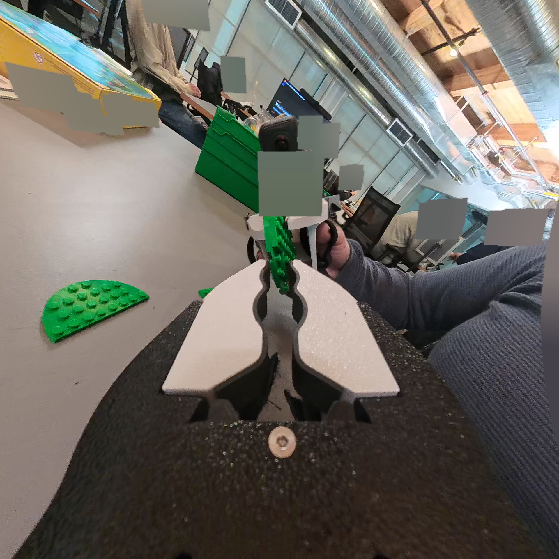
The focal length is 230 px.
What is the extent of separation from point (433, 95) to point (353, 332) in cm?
563.2

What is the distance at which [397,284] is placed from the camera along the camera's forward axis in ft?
1.275

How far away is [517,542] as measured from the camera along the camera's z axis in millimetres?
40

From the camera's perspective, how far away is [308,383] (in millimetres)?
71

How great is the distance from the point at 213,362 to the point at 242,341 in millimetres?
11

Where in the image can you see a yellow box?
[75,66]

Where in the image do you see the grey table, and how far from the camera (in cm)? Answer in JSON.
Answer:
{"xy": [106, 211], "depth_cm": 23.2}

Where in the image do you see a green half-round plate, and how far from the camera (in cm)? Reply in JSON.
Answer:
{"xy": [90, 305], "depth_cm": 15.0}

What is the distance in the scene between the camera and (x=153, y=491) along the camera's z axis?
0.043 meters

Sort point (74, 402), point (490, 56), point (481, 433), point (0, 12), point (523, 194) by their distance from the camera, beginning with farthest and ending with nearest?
point (523, 194)
point (490, 56)
point (0, 12)
point (481, 433)
point (74, 402)

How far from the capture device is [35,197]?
193 mm

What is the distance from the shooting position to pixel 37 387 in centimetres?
11.1

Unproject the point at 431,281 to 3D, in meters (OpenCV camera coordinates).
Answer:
(0.251, 0.004, 0.388)

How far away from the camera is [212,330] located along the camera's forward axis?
3.19 inches

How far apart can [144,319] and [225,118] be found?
0.463 metres

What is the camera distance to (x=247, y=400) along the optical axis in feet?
0.238

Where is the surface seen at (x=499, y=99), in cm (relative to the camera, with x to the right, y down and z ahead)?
(335.8, -274.5, 358.1)

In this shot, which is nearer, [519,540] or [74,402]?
[519,540]

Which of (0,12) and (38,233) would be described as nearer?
(38,233)

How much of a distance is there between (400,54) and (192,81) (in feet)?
10.979
